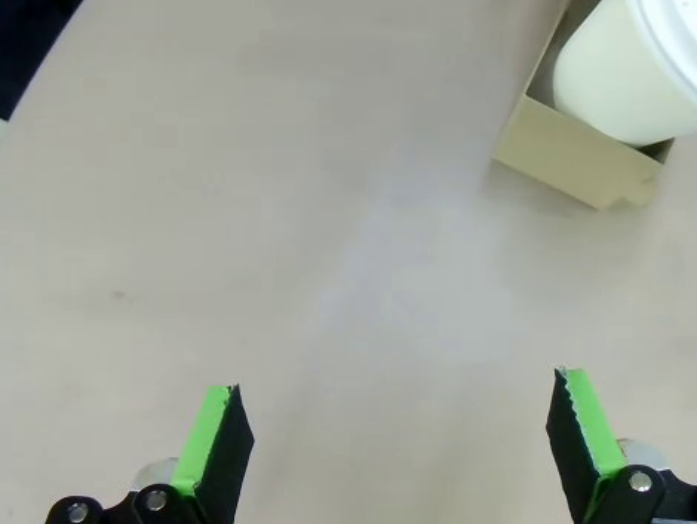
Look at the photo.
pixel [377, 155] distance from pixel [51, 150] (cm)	25
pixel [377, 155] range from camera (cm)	35
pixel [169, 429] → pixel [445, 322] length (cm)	19
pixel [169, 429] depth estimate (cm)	33
